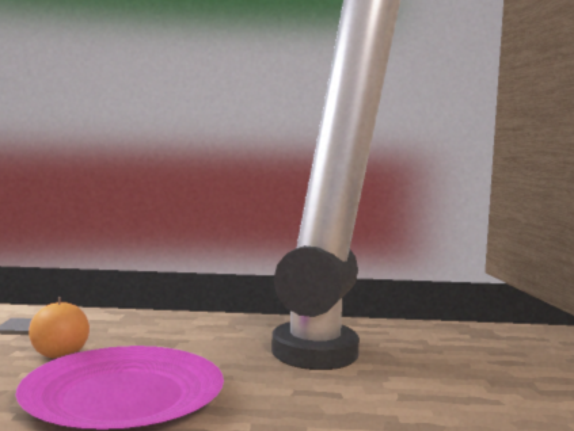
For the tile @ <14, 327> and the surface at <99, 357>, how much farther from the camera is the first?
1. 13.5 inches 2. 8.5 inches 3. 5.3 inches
3.

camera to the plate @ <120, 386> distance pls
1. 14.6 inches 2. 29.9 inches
2.

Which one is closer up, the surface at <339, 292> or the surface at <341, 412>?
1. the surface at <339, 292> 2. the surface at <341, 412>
2.

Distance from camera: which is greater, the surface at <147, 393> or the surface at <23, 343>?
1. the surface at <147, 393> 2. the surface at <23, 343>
2.

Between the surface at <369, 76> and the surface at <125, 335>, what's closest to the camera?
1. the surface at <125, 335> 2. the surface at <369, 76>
2.

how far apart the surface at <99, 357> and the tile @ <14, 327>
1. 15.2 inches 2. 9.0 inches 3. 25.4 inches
2.

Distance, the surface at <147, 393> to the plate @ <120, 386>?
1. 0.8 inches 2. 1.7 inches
2.

